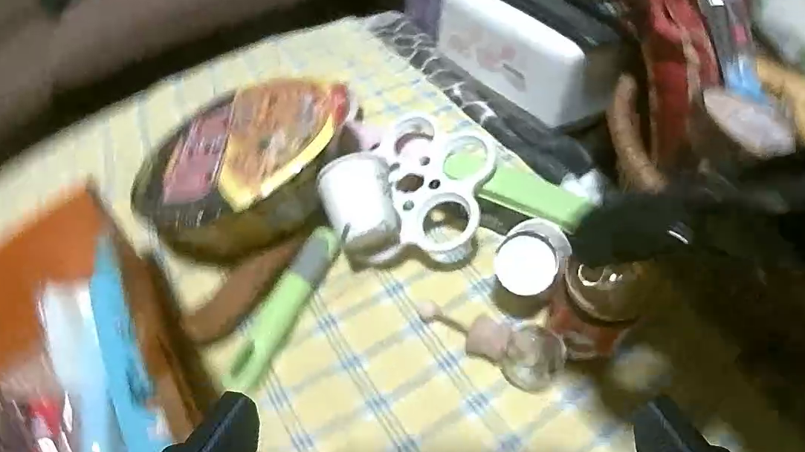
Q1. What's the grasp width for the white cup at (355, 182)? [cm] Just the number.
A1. 4.0

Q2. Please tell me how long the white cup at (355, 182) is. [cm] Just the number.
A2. 6.0

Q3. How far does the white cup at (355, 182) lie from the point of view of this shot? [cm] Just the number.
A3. 25.9

